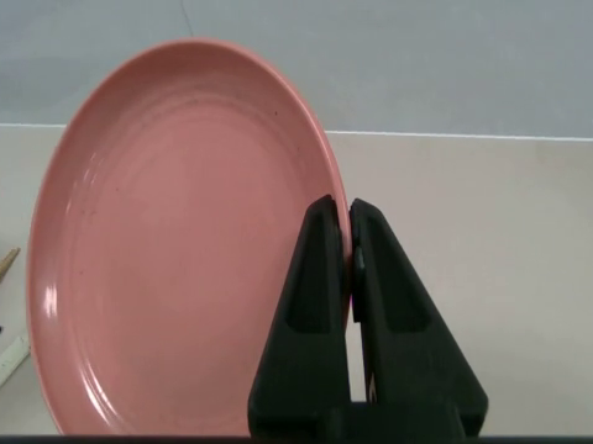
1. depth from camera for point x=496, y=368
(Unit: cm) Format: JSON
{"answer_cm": 32.8}
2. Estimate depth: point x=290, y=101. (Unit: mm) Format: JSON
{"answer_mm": 126}
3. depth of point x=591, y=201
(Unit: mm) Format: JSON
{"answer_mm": 443}
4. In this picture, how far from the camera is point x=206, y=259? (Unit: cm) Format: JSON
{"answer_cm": 15.8}
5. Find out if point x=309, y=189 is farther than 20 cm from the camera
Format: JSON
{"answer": false}
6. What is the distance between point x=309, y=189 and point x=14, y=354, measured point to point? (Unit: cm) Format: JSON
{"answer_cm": 45.3}
